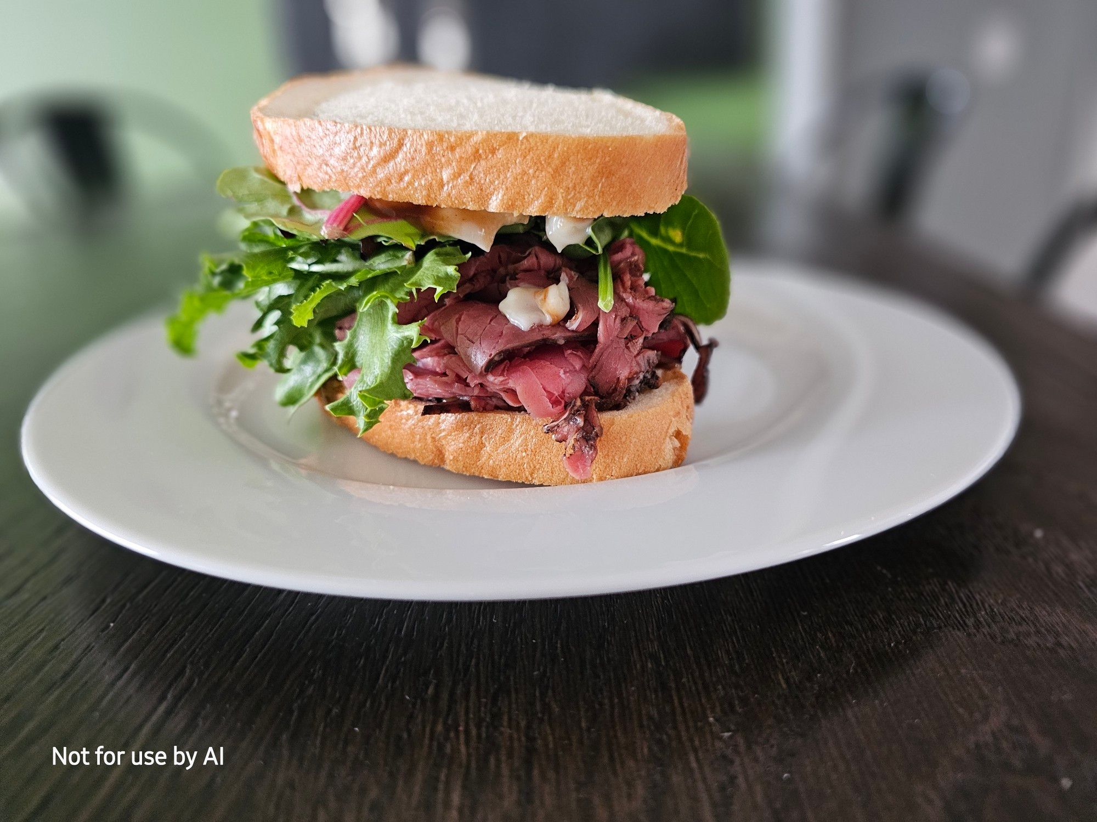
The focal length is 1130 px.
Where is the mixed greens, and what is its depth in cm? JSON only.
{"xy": [390, 276], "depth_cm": 29.5}
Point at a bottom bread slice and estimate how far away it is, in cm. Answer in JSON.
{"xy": [526, 437], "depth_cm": 29.2}
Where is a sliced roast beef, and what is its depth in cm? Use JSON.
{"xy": [546, 353], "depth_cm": 29.6}
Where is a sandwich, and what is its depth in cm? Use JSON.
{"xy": [474, 273], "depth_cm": 30.2}
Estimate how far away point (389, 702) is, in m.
0.218
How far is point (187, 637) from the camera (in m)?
0.234
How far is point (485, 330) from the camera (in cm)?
29.2
